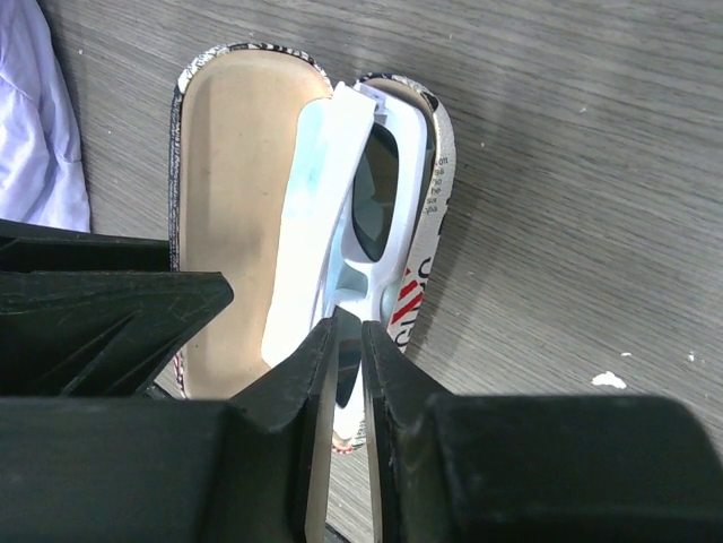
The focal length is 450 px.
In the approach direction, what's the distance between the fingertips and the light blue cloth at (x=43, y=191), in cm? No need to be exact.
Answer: 15 centimeters
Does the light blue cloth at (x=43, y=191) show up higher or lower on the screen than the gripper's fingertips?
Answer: higher
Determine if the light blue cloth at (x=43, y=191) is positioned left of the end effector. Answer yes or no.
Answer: yes
